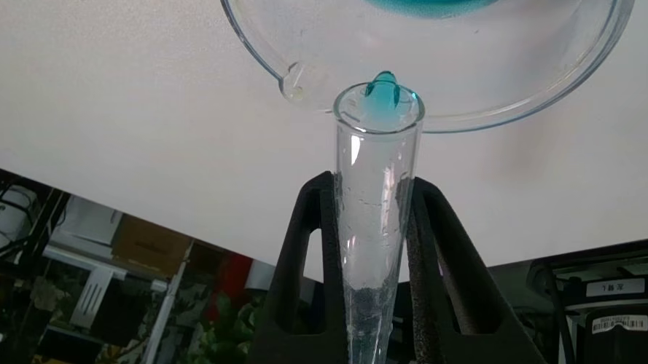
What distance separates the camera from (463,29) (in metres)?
0.159

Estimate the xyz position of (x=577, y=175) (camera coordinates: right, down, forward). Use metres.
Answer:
(0.118, -0.003, 0.216)

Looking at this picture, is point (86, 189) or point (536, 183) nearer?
point (536, 183)

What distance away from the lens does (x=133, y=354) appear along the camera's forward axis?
2688 mm

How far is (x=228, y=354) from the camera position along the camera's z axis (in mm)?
2203

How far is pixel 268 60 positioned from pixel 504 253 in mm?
253

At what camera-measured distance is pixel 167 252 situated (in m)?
2.378

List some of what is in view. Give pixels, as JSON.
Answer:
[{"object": "beaker", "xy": [279, 57]}]

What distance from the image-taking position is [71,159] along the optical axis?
1.213 ft

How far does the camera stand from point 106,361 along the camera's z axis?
8.543 feet

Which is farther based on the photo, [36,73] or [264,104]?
[36,73]

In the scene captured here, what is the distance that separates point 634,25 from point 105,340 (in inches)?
116.18

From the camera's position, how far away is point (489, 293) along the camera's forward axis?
88 mm

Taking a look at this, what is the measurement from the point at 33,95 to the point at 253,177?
139 mm

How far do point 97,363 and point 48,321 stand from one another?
14.12 inches

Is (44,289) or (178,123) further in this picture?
(44,289)

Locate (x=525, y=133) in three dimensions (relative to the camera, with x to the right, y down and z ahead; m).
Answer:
(0.086, -0.020, 0.199)

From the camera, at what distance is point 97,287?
2605 mm
